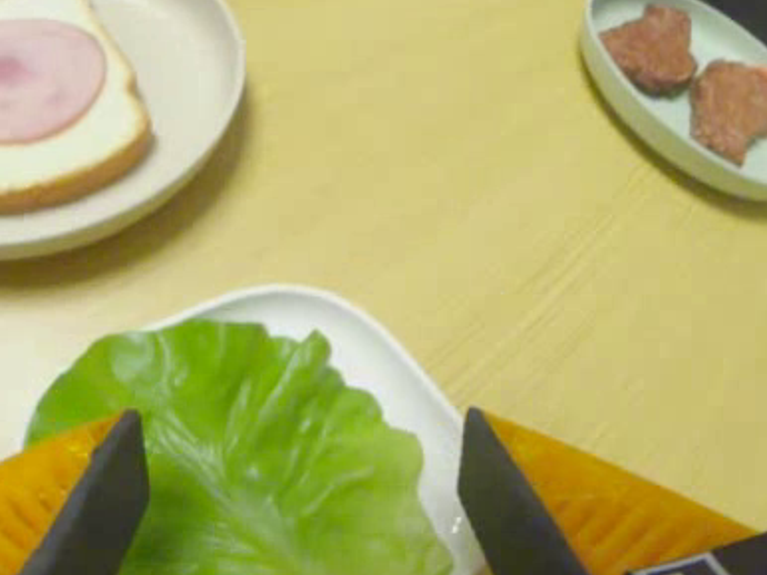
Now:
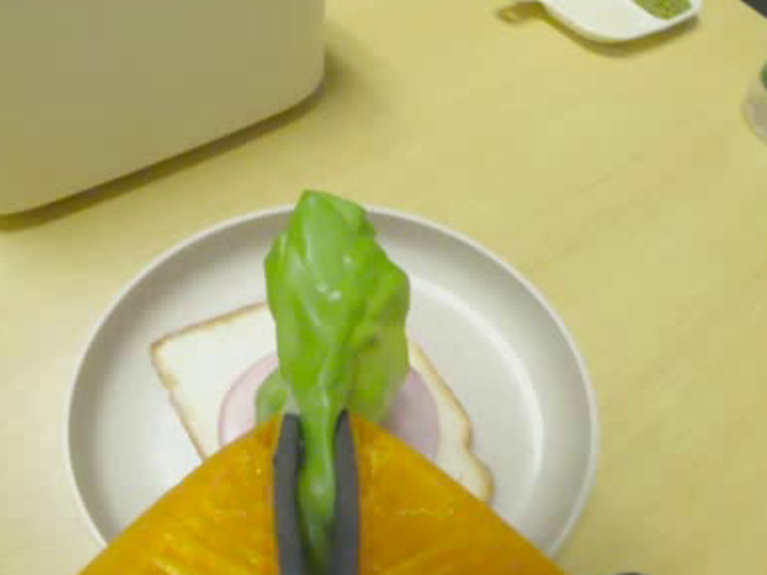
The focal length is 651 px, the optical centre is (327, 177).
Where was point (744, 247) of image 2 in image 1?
[439, 13]
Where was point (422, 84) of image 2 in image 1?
out of view
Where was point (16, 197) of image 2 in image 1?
out of view
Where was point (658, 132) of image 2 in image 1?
out of view
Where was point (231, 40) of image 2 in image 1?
out of view
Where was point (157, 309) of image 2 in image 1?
out of view
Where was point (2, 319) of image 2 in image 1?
out of view
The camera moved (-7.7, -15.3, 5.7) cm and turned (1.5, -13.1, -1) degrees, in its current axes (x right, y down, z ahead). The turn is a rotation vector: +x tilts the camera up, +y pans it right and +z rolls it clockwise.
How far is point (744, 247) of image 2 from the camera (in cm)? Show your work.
Same point in image 1: (439, 13)
Lens distortion: too large to triangulate
Depth by eye ≈ 31.7 cm
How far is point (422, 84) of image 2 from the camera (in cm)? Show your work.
Same point in image 1: out of view, so can't triangulate
Depth by eye ≈ 39.9 cm
